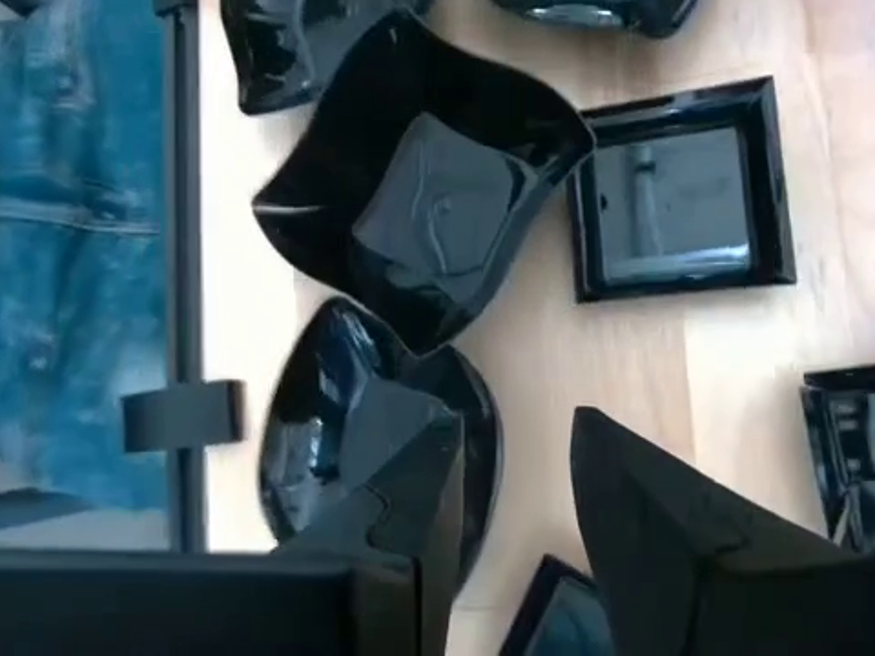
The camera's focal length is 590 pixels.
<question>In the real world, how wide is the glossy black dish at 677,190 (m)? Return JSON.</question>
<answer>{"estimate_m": 0.064}</answer>
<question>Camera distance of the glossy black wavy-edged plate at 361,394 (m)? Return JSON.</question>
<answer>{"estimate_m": 0.211}</answer>
